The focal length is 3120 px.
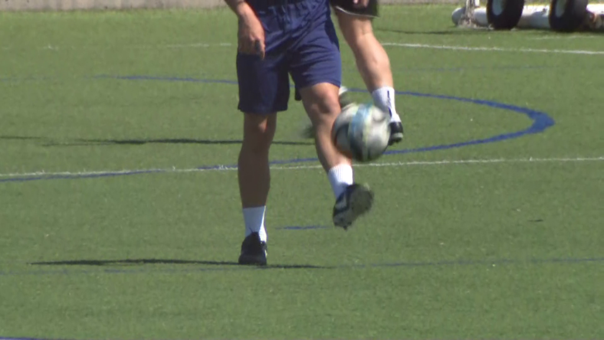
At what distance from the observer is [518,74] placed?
3506 cm

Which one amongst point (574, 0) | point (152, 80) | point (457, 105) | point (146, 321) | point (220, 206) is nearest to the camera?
point (146, 321)

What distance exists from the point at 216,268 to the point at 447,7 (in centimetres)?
4595

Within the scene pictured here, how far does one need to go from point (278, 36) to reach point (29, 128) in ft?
40.6

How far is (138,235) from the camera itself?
17.2m

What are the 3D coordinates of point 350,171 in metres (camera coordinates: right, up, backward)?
(0.24, -0.01, -15.25)

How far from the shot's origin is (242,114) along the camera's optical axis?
2894 centimetres

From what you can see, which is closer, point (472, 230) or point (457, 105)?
point (472, 230)

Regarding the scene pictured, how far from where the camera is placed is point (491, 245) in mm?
16250

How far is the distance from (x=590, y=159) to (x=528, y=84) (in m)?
10.6

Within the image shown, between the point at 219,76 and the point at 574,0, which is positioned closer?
the point at 219,76

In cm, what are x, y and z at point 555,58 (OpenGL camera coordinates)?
(311, 137, -3828)

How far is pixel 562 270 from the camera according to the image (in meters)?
14.9

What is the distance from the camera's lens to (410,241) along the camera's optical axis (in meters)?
16.5

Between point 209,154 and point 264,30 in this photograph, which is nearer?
point 264,30

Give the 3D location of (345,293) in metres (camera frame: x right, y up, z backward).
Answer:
(0.20, -0.56, -14.03)

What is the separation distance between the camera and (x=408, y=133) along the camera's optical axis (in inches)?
1022

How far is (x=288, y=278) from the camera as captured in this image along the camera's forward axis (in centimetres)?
1477

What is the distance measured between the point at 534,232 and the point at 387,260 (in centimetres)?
159

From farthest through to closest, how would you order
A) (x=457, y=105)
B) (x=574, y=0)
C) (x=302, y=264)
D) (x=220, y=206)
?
1. (x=574, y=0)
2. (x=457, y=105)
3. (x=220, y=206)
4. (x=302, y=264)

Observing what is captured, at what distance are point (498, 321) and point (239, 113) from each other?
16.2 meters

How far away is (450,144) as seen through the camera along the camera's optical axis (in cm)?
2437

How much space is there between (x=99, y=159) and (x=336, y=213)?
9.03m
